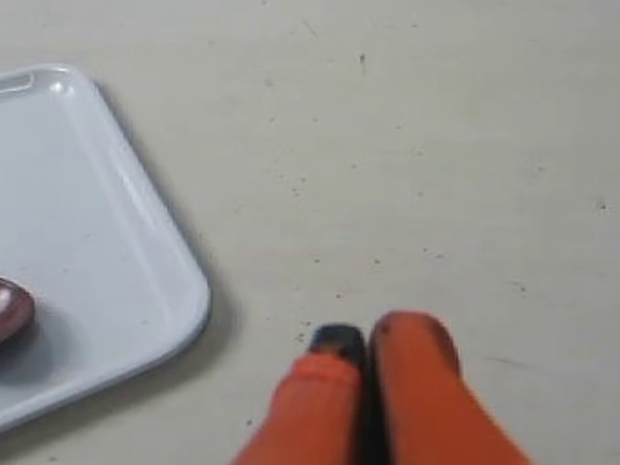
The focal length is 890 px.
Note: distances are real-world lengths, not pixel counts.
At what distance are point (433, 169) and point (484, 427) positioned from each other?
35.2 cm

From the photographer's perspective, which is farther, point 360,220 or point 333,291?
point 360,220

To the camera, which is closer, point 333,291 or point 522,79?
point 333,291

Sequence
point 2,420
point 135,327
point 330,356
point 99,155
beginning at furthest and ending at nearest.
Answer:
point 99,155 → point 135,327 → point 2,420 → point 330,356

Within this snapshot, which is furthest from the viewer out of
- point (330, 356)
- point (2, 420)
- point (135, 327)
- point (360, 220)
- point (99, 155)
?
point (99, 155)

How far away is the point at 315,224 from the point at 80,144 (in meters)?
0.15

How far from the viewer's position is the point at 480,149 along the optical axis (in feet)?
1.45

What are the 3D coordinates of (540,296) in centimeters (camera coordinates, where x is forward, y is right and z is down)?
(36.3, 9.4, 2.6)

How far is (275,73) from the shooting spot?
0.52 meters

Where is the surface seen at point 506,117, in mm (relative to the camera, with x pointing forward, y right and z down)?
(461, 103, -60)

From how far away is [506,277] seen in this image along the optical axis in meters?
0.37

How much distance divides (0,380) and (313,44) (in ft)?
0.91

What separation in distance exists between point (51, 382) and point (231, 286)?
79mm

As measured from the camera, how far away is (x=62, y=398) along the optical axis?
345mm

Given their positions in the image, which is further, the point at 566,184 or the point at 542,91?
the point at 542,91

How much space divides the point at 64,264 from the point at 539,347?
209mm

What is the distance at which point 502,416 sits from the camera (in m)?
0.32

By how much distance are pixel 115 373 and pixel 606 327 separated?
0.618ft

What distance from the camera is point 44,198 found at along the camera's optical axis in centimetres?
44.7

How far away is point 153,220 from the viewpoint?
41.9 cm

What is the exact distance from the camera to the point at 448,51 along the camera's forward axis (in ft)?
1.70

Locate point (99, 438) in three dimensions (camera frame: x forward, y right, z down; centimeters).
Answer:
(33.7, -7.5, 7.3)

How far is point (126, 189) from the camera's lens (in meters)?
0.44
